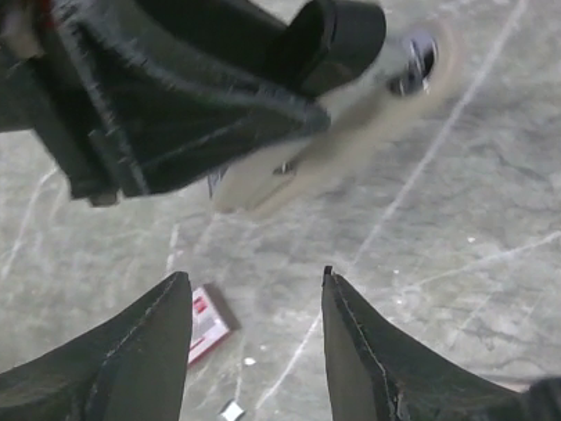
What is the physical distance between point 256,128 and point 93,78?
2.92 inches

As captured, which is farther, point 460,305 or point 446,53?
point 460,305

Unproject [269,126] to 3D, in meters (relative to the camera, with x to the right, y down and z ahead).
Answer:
(-0.004, -0.032, 0.211)

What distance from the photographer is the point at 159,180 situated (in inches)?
8.12

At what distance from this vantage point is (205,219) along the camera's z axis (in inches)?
15.81

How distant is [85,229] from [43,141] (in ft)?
1.014

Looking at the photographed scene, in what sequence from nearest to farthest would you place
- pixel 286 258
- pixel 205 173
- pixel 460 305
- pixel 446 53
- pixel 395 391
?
pixel 395 391, pixel 205 173, pixel 446 53, pixel 460 305, pixel 286 258

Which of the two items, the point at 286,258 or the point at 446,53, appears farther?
the point at 286,258

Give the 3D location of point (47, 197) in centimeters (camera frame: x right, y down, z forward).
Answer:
(-20.9, -1.2, 48.6)

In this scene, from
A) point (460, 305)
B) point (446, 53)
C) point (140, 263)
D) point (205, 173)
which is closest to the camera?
point (205, 173)

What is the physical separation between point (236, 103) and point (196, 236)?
0.751 feet

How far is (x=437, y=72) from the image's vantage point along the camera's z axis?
0.237 metres

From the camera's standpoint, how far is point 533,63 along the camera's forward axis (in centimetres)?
29.8

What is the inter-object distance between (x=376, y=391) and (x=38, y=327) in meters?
0.484

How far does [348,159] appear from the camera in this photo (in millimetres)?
264

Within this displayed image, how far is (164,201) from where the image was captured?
421 millimetres

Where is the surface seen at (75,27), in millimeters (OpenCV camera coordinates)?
(-50, -45, 132)

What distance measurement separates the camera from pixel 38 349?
488 mm

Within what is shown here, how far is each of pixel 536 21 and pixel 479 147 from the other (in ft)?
0.243

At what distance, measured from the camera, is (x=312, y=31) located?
0.205 metres

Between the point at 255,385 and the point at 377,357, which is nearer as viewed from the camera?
the point at 377,357

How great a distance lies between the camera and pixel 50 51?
0.142 metres

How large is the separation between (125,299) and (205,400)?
106mm
